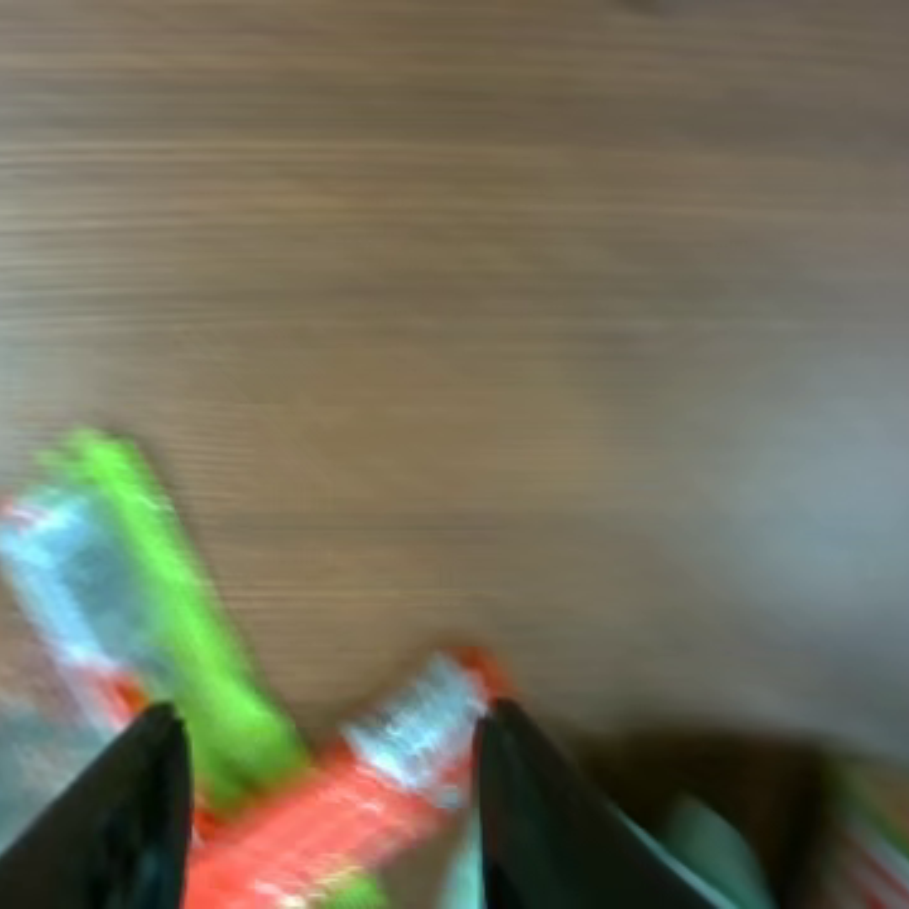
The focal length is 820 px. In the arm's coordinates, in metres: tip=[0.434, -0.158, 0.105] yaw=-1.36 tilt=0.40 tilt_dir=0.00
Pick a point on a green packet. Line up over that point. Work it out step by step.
Green packet: at (87, 541)
Spot straight below the gripper: (293, 557)
Gap right in the image: about -0.052 m
Gap up in the image: about 0.004 m
Image right, in the arm's axes = (cos(yaw), sin(yaw)) = (cos(-1.36), sin(-1.36)) = (0.209, -0.978)
Image up, in the arm's axes = (-sin(yaw), cos(yaw)) = (0.978, 0.209)
Move = gap right * image right + gap up * image up = -0.052 * (0.209, -0.978) + 0.004 * (0.978, 0.209) = (-0.007, 0.052) m
Goal = tip + move = (0.434, -0.158) + (-0.007, 0.052) = (0.427, -0.106) m
Length of the move = sqrt((-0.007)^2 + 0.052^2) = 0.052 m
Lined up before moving (within 0.02 m)? 0.052 >= 0.02, so no
